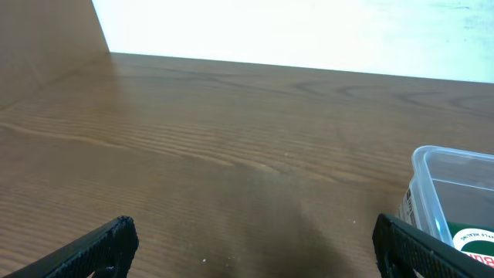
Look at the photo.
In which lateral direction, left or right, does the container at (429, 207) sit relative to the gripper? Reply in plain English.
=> My answer: right.
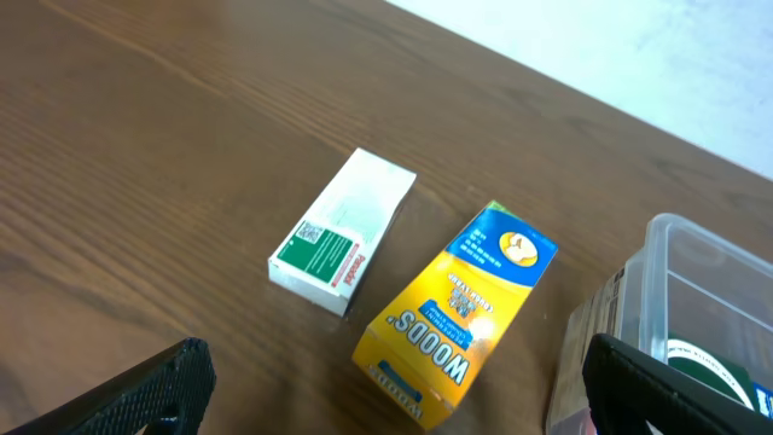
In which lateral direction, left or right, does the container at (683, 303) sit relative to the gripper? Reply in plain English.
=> My answer: right.
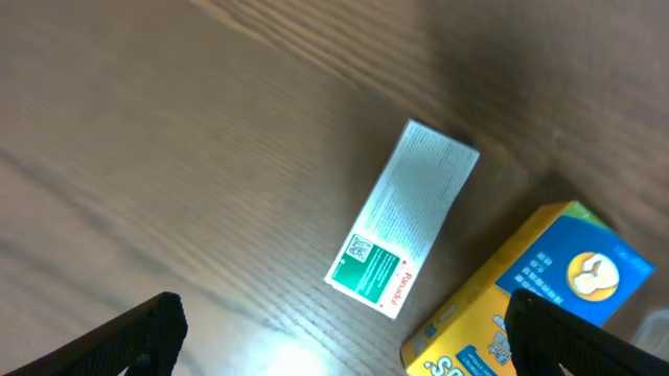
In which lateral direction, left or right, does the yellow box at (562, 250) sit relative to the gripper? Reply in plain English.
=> My answer: right.
